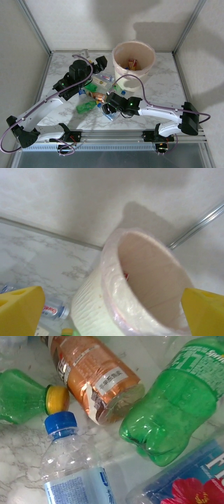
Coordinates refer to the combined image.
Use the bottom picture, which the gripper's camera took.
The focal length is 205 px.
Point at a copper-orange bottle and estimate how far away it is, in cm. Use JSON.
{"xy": [90, 368], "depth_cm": 18.3}
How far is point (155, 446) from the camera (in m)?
0.170
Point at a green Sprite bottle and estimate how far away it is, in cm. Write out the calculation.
Location: (184, 384)
Edge pixels: (168, 367), (216, 407)
Apparent size = sqrt((216 - 168)^2 + (407 - 367)^2) = 62 px
Physical size: about 5.3 cm
Depth = focal length * physical size / apparent size = 205 * 5.3 / 62 = 17.5 cm
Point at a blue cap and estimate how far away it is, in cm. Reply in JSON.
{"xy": [61, 422], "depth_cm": 19.9}
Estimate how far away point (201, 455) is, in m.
0.163
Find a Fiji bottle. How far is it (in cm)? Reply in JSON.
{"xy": [194, 488], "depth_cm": 15.7}
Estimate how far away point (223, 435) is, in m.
0.165
